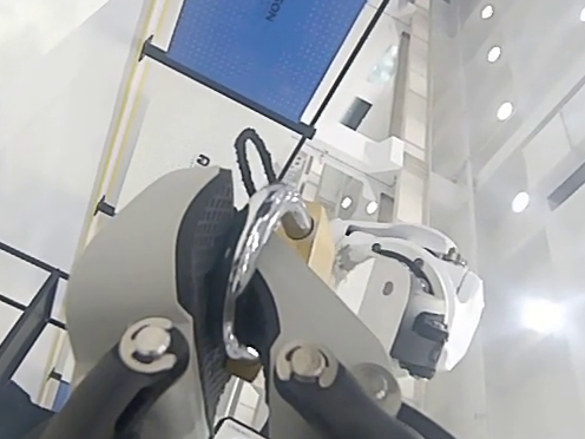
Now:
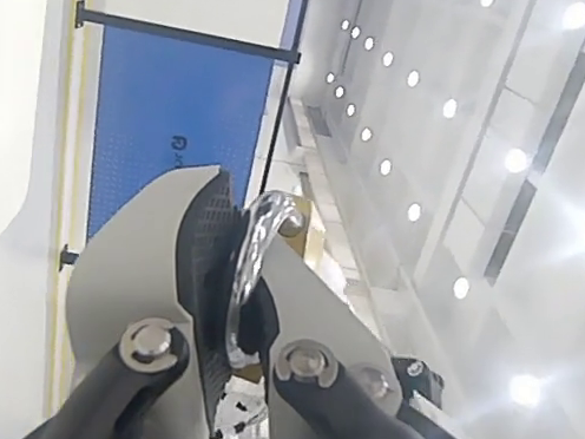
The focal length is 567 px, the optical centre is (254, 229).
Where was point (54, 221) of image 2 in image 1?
[145, 11]
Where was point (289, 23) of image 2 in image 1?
out of view
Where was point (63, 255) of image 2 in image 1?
[145, 46]
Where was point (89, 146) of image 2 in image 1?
out of view
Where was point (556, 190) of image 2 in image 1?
out of view
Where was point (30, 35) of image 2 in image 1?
out of view
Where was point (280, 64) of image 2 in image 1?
out of view
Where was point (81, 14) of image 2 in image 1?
out of view
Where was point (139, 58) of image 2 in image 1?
out of view
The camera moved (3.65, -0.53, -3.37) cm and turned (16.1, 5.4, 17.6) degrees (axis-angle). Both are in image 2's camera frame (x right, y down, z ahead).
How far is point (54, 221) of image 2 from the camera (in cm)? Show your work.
In image 1: (145, 11)
Lens distortion: small
Without the rotation = (145, 11) rotated by (-16.1, -5.4, -17.6) degrees = (61, 223)
Disparity in x = 61 - 54 = 7 px, too small to triangulate
Estimated depth ≈ 346.4 cm
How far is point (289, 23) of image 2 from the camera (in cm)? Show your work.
In image 1: out of view, so can't triangulate
Estimated depth ≈ 291.0 cm
